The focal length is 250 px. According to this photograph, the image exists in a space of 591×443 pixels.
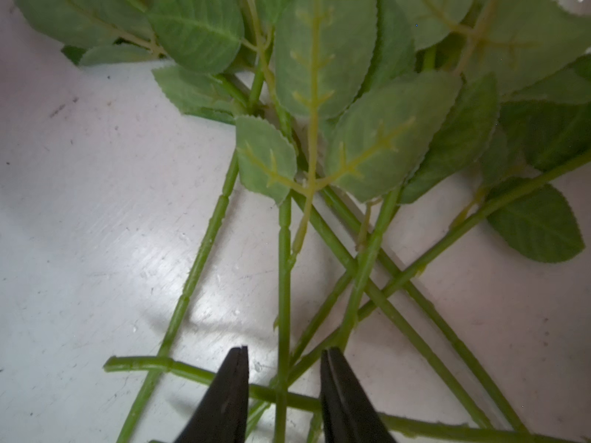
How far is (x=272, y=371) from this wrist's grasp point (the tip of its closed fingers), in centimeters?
4.3

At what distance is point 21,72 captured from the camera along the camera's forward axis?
0.126 m

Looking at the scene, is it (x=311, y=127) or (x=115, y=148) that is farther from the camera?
(x=115, y=148)

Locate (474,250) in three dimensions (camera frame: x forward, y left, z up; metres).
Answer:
(0.128, -0.090, -0.014)

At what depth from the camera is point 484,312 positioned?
0.129 m

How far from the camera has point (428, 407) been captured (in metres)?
0.131

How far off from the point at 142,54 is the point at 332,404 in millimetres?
161

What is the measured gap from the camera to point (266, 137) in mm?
93

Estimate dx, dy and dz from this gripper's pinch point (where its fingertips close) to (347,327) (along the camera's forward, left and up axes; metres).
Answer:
(0.018, -0.025, 0.006)

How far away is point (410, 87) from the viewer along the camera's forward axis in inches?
3.50

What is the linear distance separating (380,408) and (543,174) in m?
0.133

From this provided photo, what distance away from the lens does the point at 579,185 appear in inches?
5.00

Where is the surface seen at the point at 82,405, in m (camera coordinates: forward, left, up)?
(0.131, 0.115, -0.092)

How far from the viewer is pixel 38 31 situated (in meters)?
0.116

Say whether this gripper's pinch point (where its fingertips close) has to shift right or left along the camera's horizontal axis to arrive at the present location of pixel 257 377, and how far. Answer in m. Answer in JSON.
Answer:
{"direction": "left", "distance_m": 0.019}

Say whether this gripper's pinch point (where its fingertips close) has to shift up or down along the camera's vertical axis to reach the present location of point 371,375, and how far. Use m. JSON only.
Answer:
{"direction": "down", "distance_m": 0.025}

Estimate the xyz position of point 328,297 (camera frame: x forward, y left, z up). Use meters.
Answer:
(0.128, -0.017, -0.036)

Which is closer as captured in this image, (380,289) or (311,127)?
(311,127)

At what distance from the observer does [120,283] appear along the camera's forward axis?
0.129m

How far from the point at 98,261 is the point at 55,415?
8.2 centimetres

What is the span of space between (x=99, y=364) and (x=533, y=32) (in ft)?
0.783

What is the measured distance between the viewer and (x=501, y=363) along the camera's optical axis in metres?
0.129

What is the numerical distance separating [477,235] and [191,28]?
16.1cm

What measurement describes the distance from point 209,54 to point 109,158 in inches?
2.87
